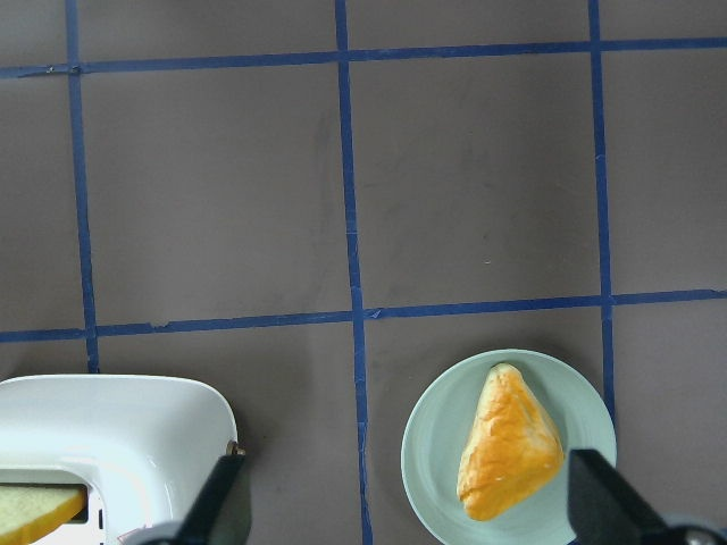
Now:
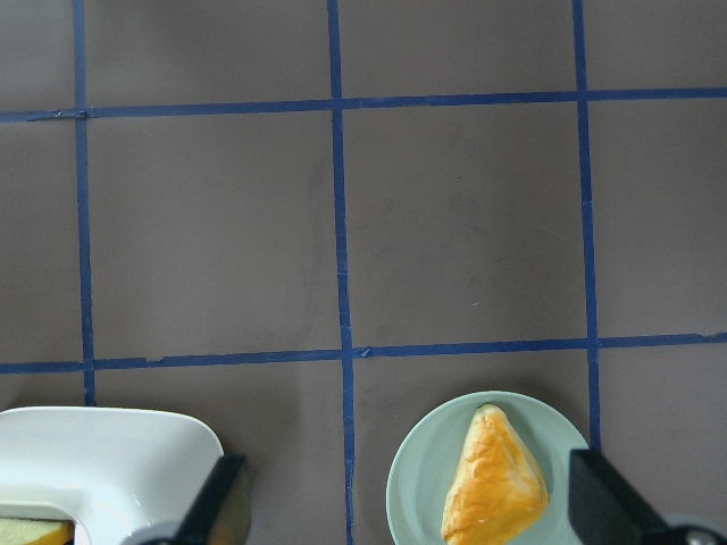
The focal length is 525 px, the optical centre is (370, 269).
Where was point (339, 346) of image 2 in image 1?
[349, 308]
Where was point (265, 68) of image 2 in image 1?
[267, 19]
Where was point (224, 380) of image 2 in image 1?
[232, 345]
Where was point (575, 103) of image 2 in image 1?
[588, 54]
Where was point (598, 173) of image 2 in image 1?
[611, 125]
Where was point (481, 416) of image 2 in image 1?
[495, 374]
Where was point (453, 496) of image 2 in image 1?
[469, 456]
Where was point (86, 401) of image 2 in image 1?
[90, 368]
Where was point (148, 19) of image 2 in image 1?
out of view
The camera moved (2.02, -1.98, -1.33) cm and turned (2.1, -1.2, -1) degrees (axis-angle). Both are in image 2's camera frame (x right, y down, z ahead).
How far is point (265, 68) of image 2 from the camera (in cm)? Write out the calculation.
Same point in image 1: (267, 19)
Lens distortion: small
With the camera's turn undone = (267, 19) rotated by (-2.1, 1.2, 1) degrees = (284, 41)
Shift in y = 41 - 68 = -27 px
Pixels from centre = 41 - 269 = -228 px
Depth = (focal length × move down - pixels from centre × move ahead) / shift = (525 × (-1.98) - (-228) × (-1.33)) / (-27) = (-1039.5 - 303.24) / (-27) = -1342.74 / (-27) = 49.7 cm
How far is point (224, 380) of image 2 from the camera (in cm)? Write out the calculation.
Same point in image 1: (232, 345)
Lens distortion: small
With the camera's turn undone = (232, 345) rotated by (-2.1, 1.2, 1) degrees = (241, 362)
Shift in y = 362 - 380 = -18 px
Pixels from centre = 362 - 269 = 93 px
Depth = (focal length × move down - pixels from centre × move ahead) / shift = (525 × (-1.98) - 93 × (-1.33)) / (-18) = (-1039.5 - (-123.69)) / (-18) = -915.81 / (-18) = 50.9 cm
